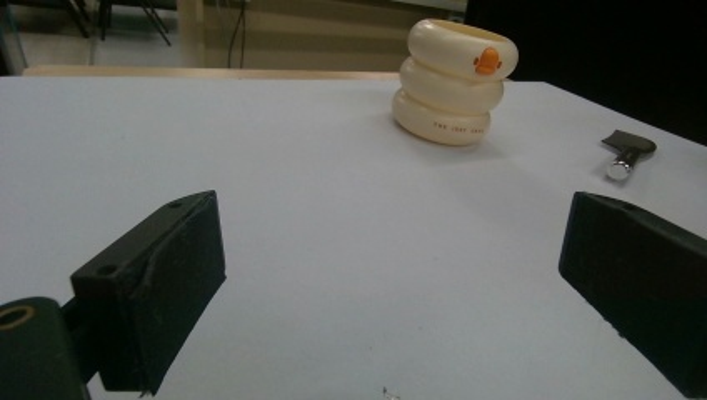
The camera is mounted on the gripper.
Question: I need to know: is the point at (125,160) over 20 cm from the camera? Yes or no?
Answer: Yes.

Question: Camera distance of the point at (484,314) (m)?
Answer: 0.184 m.

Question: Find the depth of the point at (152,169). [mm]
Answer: 234 mm.

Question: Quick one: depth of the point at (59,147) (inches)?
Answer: 9.2 in.

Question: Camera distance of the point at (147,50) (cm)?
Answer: 261.6 cm.

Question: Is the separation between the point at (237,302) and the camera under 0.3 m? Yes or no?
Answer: Yes.

